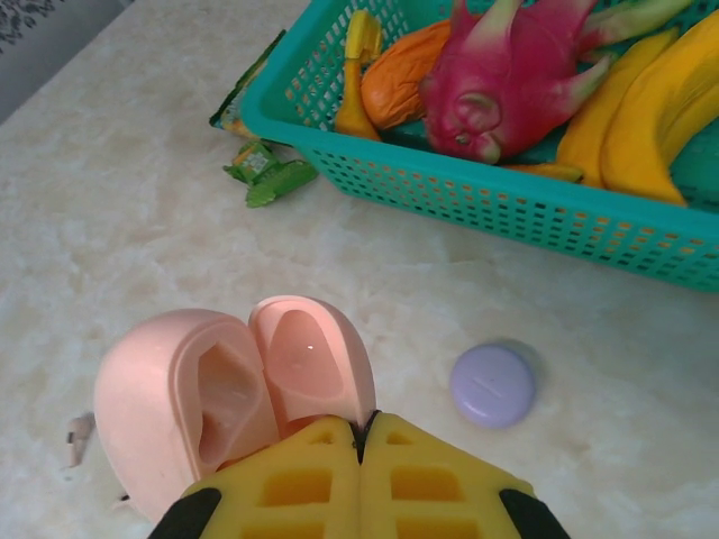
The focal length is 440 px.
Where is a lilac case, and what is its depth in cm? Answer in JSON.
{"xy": [494, 386], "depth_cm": 25.3}
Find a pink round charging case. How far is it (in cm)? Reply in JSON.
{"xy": [212, 386], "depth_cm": 8.2}
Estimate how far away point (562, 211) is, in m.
0.239
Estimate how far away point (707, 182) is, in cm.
30.4
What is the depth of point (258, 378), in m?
0.088
